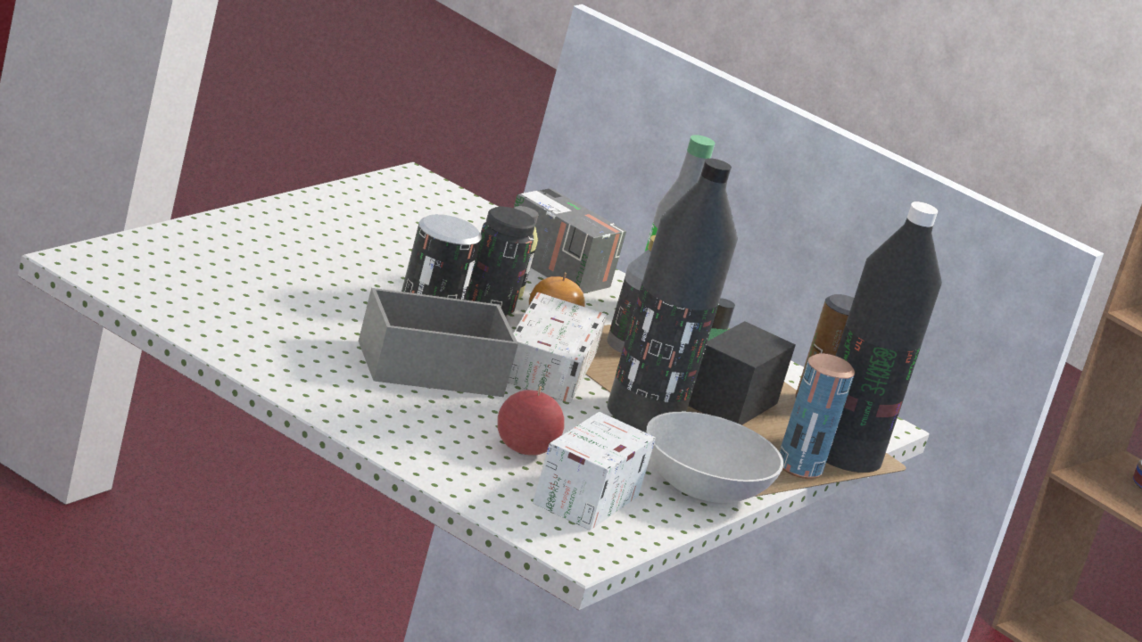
1. Is the camera more than 2.2 metres away from the box @ [573, 241]? Format: JSON
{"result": true}
2. Does the spot at [485, 254] fall at a range of less than 1 metre from the camera? Format: JSON
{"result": false}
3. Please report the distance between the lens and the spot at [73, 494]. (Unit: meters) A rough figure will do. Format: JSON
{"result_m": 4.8}
4. Is it the bottle @ [885, 339] or the spot at [575, 142] that's closer to the camera? Format: JSON
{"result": "bottle @ [885, 339]"}
5. Length of the straight line joining the box @ [573, 241] and the bottle @ [885, 339], in meters? A rough figure will do. Format: JSON
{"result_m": 0.5}
6. Depth estimate for the spot at [742, 358], please. (Unit: meters) A rough figure will do. Format: JSON
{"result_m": 3.5}
7. between the spot at [659, 346] and the spot at [744, 316] which is further from camera
Format: JSON
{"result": "spot at [744, 316]"}
8. What distance is the spot at [872, 359] from the camera at, in meters? A rough figure will do. Format: JSON
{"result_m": 3.4}
